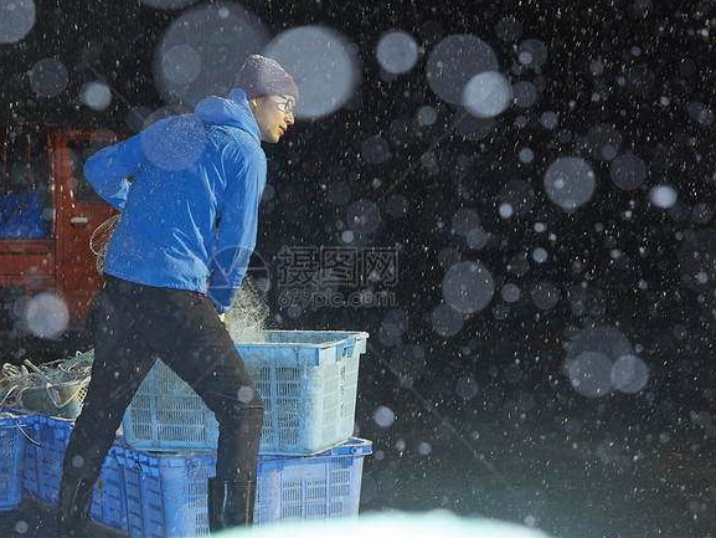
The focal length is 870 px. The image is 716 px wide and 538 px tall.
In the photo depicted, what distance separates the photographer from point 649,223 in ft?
44.0

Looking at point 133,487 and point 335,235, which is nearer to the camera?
point 133,487

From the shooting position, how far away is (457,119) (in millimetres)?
14384

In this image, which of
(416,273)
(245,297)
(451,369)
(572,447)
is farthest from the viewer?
(416,273)

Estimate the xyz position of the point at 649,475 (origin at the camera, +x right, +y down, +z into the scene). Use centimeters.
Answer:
(178, 126, 543)

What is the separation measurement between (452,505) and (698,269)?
9816mm

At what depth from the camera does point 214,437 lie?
3.64m

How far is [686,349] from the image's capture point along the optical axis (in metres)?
11.3

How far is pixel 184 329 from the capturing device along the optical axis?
3116 mm

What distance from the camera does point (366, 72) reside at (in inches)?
559

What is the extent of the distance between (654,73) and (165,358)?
1066cm

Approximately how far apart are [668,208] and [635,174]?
2.23 ft

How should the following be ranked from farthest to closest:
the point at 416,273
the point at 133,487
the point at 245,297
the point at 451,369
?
the point at 416,273
the point at 451,369
the point at 245,297
the point at 133,487

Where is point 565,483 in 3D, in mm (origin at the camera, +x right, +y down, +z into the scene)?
(1211, 1260, 5170)

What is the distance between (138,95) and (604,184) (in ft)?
26.8

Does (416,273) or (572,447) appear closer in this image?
(572,447)

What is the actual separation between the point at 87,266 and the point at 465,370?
4.30 metres

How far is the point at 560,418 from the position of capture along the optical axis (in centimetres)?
723

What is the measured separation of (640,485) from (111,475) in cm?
307

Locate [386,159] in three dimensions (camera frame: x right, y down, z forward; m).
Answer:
(0.48, -1.86, 14.87)

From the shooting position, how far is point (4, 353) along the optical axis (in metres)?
8.91

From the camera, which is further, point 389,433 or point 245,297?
point 389,433

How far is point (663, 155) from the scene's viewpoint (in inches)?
510
